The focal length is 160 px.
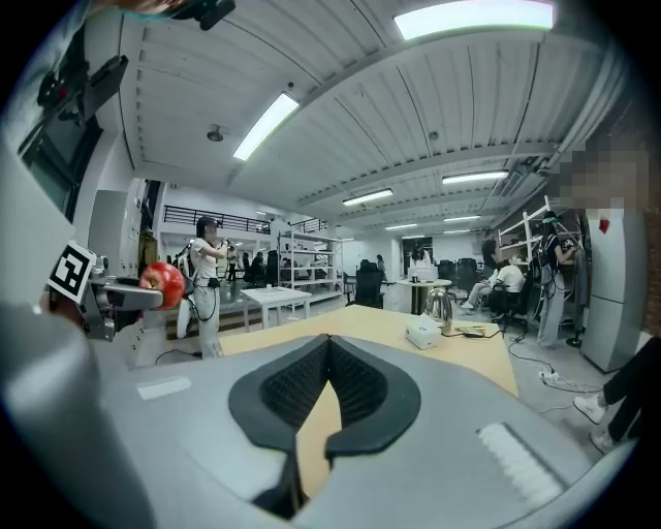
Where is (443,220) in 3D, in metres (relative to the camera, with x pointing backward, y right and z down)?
(-4.244, 3.586, -1.272)

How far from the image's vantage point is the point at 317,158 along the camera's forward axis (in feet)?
7.709

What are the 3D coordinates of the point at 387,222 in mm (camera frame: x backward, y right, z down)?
(-5012, 1937, -1284)

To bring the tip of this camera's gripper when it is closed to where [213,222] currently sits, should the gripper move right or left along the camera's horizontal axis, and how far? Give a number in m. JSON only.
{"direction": "left", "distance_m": 1.204}

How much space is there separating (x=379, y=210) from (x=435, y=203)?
1.579 m

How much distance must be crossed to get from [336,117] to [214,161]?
84.38 inches

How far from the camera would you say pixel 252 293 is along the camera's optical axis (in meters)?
1.638

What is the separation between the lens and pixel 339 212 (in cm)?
502.1

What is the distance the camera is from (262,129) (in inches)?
49.82

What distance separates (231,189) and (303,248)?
2206 millimetres

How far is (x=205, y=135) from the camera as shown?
1.459 m

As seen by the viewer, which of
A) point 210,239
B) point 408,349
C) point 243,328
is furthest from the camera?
point 243,328

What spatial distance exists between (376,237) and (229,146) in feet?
15.145

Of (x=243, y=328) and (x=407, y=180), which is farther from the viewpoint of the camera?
(x=407, y=180)

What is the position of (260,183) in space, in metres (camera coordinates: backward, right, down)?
(-3.028, -1.506, -1.678)

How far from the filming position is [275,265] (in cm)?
392.5

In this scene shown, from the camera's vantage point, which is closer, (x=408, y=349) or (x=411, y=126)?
(x=408, y=349)

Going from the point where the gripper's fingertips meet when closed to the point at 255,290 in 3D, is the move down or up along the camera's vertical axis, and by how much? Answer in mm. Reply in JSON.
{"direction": "down", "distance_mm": 319}

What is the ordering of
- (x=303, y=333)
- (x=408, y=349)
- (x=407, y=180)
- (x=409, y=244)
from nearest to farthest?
(x=408, y=349), (x=303, y=333), (x=407, y=180), (x=409, y=244)

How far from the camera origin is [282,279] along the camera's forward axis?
3.881 m

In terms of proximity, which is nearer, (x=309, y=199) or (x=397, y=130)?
(x=397, y=130)

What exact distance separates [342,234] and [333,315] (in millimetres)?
4747

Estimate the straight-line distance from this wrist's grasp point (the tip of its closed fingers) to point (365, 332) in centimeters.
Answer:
71.4

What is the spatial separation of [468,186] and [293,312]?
15.959ft

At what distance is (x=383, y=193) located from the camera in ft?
9.343

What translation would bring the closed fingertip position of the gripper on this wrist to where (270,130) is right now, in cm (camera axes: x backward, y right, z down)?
(-118.9, -62.2, -141.3)

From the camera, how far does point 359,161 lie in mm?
2419
